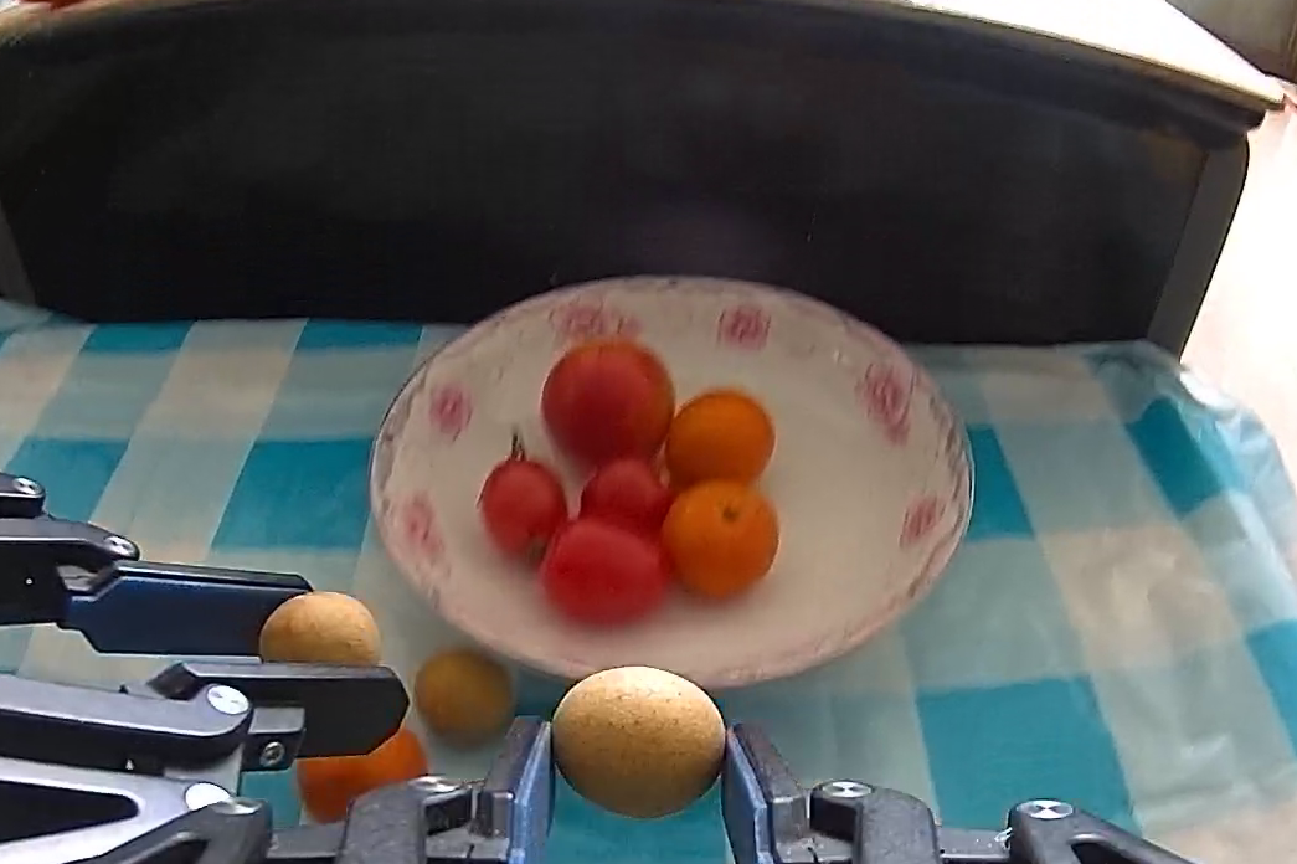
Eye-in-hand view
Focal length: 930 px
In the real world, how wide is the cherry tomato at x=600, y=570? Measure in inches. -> 1.3 inches
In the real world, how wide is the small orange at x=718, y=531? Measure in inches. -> 1.3 inches
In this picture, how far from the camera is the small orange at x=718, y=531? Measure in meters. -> 0.255 meters
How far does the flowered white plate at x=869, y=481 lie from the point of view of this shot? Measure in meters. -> 0.291 meters
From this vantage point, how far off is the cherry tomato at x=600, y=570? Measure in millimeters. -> 247 millimeters
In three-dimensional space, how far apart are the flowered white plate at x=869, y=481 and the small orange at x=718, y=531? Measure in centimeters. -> 6.6 centimeters
